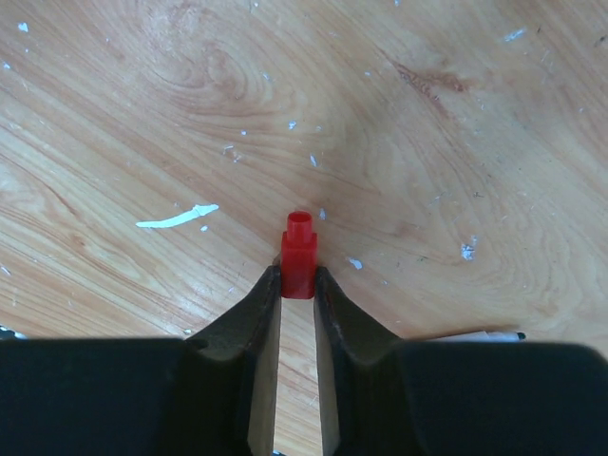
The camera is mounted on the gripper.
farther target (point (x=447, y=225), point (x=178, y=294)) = point (x=178, y=294)
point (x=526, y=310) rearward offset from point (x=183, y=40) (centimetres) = 5
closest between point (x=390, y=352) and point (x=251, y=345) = point (x=390, y=352)
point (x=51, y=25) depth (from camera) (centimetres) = 11
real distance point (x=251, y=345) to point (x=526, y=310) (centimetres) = 14
